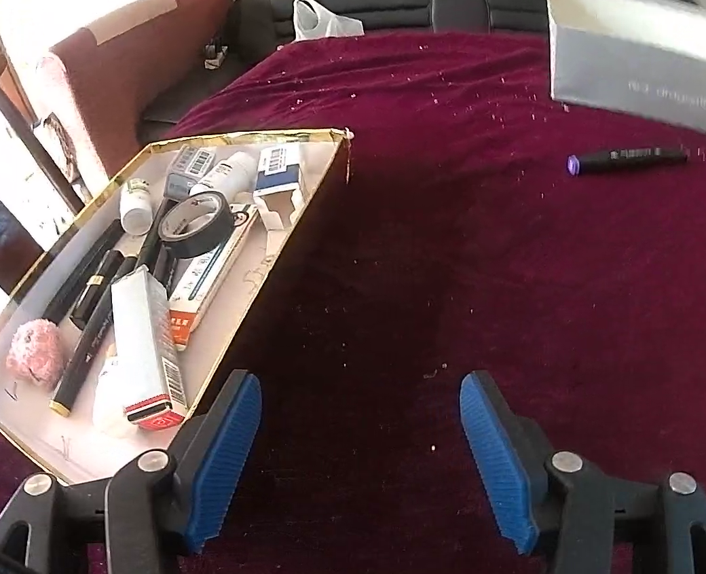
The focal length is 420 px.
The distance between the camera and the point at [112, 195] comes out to 13.9in.
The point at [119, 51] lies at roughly 42.5in from the camera.
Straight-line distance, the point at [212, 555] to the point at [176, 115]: 53.9in.
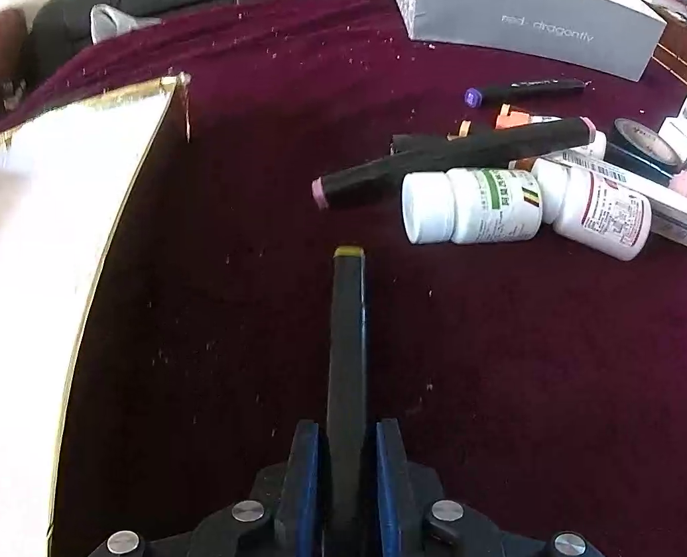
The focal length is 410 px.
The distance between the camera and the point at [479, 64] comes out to 12.7in.
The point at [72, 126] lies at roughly 8.4in from the camera.
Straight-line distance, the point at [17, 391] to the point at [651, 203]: 12.3in.
